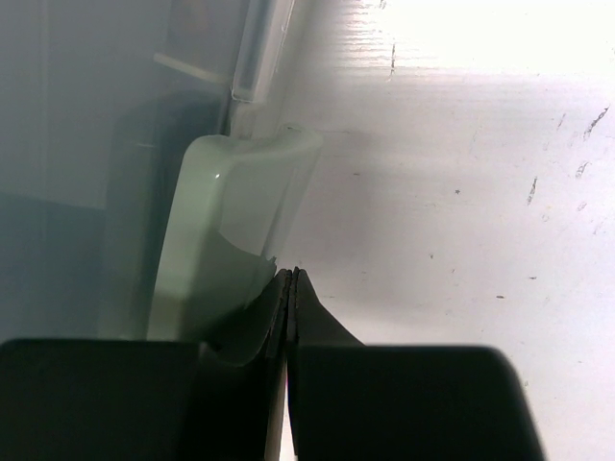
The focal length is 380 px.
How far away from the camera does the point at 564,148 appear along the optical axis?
192 mm

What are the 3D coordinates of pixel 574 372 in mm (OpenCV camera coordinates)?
(176, 90, 246)

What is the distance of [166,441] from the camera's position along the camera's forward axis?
0.097 feet

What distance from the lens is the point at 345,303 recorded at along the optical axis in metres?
0.251

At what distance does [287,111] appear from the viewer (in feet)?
0.679

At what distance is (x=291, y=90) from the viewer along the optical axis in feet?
0.664

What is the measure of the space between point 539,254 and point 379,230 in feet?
0.308

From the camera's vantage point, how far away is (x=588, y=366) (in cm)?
24.2

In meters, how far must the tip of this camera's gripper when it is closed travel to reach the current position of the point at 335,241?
0.089

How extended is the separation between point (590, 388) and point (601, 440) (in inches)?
1.95

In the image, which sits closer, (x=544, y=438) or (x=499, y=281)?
(x=499, y=281)

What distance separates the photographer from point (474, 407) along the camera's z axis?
30mm

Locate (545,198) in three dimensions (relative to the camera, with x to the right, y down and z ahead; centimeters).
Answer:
(13.0, -2.1, 20.4)

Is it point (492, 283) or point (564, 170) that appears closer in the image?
point (564, 170)

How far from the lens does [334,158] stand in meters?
0.214

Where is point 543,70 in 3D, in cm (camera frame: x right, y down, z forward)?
(11.4, -8.0, 18.0)

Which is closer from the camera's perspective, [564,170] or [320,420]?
[320,420]

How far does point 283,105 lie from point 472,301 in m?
0.165

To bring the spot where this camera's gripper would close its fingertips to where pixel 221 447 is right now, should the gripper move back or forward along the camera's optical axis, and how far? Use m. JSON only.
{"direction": "back", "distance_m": 0.103}

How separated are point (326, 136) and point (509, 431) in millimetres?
194

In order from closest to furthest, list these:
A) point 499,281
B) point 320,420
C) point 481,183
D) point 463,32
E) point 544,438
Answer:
point 320,420
point 463,32
point 481,183
point 499,281
point 544,438

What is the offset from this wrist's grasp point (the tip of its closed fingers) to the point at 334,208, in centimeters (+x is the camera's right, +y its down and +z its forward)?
(2.2, -3.3, 7.6)

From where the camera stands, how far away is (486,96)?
0.618 ft

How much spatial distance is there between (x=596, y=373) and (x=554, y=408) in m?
0.039

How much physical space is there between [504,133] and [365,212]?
0.275ft

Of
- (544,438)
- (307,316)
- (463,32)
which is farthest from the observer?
(544,438)

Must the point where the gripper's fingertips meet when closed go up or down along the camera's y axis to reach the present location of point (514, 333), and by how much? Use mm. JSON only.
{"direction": "down", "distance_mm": 46}
